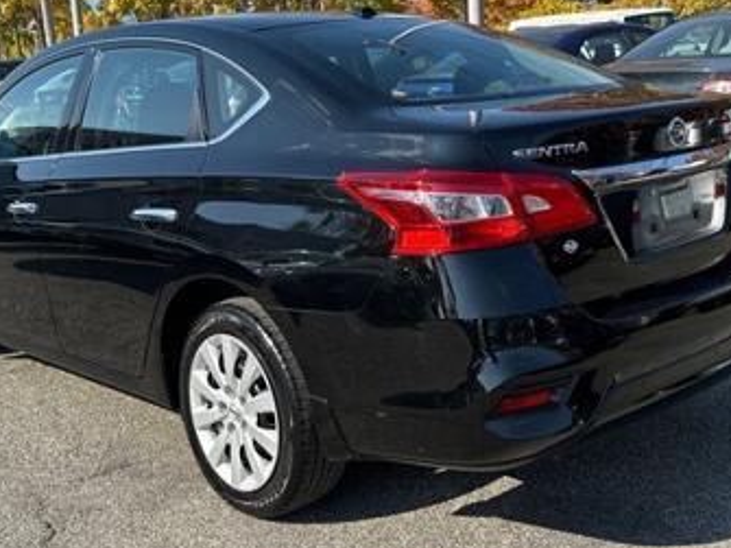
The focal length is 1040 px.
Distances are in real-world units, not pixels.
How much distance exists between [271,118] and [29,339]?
5.83 feet

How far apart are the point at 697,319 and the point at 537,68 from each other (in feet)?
3.86

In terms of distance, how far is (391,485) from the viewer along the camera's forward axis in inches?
142

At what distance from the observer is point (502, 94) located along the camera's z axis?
11.2 feet

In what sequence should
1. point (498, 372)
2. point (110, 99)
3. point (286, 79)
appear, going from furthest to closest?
point (110, 99)
point (286, 79)
point (498, 372)

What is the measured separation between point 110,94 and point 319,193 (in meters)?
1.36

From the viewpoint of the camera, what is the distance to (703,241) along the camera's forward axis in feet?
10.6

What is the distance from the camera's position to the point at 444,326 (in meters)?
2.76

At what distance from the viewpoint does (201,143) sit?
11.4 feet

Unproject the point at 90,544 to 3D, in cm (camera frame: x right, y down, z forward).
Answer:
(-86, 84, 338)

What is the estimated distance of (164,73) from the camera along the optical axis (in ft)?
12.2

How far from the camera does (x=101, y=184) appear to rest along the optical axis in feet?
12.4

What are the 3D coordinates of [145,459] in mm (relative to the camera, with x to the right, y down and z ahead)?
(-821, 688, 3990)

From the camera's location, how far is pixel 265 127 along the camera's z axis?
3261 millimetres

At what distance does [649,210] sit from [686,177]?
0.22m

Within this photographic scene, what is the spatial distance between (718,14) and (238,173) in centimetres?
589

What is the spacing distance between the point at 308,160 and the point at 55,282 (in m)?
1.51

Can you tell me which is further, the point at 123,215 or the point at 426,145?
the point at 123,215

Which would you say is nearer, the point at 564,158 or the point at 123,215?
the point at 564,158

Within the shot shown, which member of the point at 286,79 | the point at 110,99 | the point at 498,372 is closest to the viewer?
the point at 498,372

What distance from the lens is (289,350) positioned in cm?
313

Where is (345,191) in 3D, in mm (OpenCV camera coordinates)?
(-55, -235, 2931)

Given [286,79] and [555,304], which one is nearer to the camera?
[555,304]
